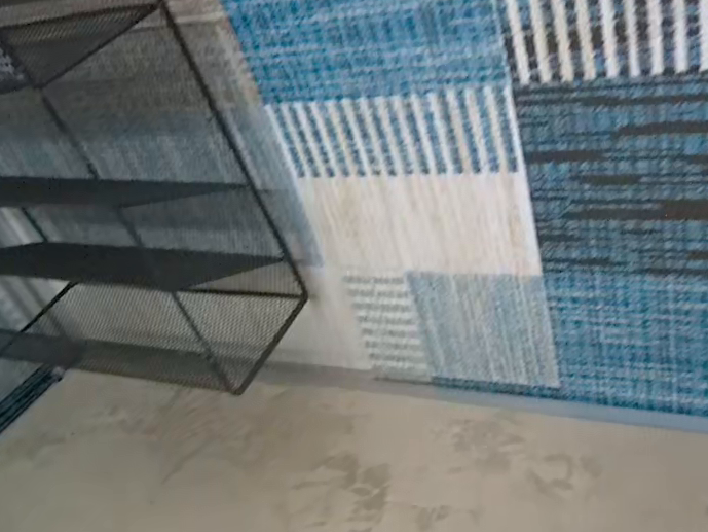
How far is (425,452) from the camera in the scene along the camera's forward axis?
1.888 ft

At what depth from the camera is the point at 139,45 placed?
2.063 ft

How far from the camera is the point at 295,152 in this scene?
2.013ft

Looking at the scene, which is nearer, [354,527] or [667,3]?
[667,3]

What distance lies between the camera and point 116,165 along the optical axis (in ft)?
2.391

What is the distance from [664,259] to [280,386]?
403 millimetres

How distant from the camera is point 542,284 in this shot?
0.548 m

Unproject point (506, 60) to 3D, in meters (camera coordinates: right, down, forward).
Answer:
(0.104, -0.126, 0.470)

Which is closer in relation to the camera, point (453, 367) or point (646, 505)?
point (646, 505)

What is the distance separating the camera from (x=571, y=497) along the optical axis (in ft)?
1.590

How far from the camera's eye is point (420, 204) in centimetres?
57.3

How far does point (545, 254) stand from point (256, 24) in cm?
26.8

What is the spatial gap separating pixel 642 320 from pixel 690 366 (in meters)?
0.054

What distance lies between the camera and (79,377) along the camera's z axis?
34.14 inches

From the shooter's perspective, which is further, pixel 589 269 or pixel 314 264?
pixel 314 264

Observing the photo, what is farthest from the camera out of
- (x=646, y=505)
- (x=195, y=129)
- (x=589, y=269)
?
(x=195, y=129)

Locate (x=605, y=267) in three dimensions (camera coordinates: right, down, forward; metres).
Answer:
(0.194, 0.001, 0.510)

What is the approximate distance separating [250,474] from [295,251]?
19.4 centimetres

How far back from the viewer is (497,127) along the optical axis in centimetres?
50.0

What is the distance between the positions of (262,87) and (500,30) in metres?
0.210

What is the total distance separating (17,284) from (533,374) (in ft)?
2.001

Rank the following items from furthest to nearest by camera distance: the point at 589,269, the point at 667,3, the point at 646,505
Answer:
the point at 589,269 > the point at 646,505 > the point at 667,3

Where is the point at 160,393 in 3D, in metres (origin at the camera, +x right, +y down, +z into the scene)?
(-0.195, 0.131, 0.781)
